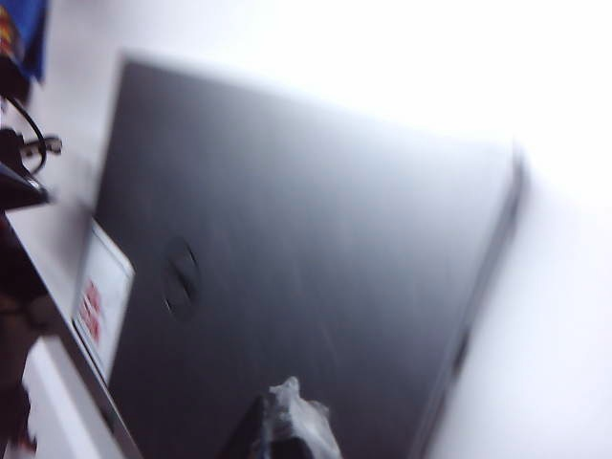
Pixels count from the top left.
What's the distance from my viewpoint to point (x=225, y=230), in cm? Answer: 23.2 cm.
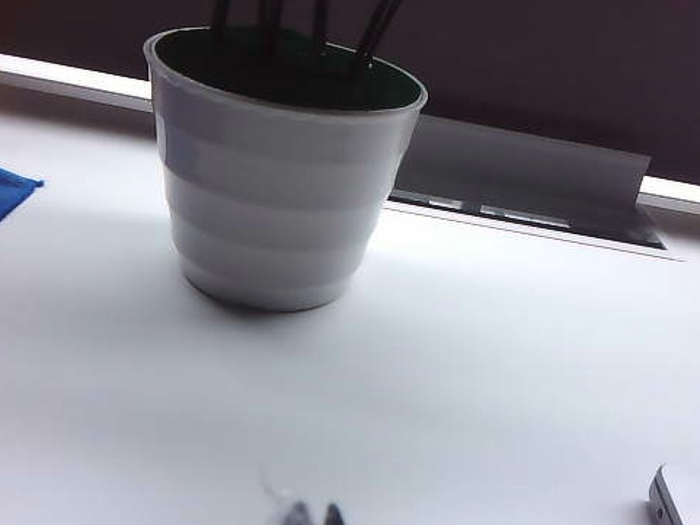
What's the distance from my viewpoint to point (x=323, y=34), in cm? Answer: 41.5 cm.
